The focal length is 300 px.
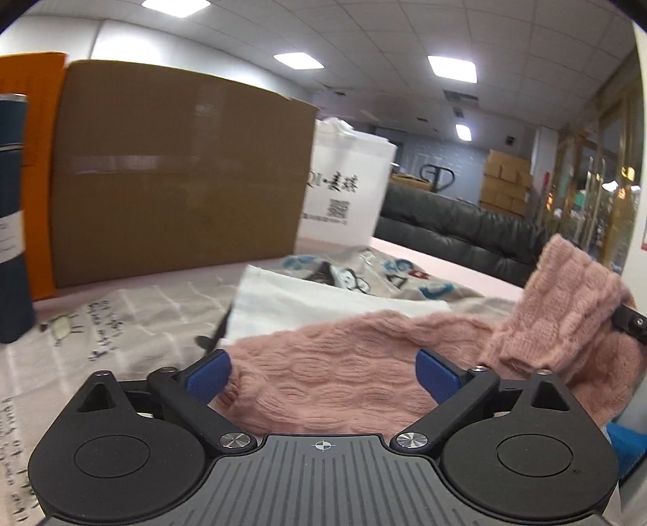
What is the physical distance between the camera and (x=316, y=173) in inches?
23.02

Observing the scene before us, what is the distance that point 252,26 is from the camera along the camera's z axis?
2609 mm

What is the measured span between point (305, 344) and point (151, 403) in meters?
0.12

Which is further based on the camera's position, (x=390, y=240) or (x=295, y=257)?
(x=390, y=240)

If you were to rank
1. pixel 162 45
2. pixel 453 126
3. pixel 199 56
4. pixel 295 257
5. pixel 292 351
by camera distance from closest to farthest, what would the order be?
pixel 292 351 < pixel 295 257 < pixel 162 45 < pixel 199 56 < pixel 453 126

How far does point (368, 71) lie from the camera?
143.19 inches

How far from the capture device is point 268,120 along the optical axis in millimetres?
398

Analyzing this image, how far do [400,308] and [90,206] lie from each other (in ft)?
1.19

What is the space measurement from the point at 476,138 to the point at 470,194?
116.6 centimetres

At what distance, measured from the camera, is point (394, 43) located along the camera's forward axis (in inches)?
102.34

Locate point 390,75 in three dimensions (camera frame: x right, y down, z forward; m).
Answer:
(0.937, -2.958, 3.627)

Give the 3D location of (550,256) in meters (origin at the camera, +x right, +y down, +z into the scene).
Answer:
(0.176, -0.017, 0.190)

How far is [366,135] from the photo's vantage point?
1.871ft

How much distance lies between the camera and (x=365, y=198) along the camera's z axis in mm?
637

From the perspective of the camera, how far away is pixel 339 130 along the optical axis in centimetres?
54.9

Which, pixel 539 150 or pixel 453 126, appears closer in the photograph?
pixel 539 150

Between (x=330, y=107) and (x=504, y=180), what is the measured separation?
12.505 ft

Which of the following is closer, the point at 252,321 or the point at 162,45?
the point at 252,321

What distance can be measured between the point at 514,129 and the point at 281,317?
550.3 centimetres

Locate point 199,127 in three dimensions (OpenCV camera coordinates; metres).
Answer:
(-0.161, -0.190, 0.324)

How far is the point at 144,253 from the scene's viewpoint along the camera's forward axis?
33.0cm

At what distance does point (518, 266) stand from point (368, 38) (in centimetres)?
303.7

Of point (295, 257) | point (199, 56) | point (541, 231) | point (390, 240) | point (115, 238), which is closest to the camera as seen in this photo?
point (115, 238)
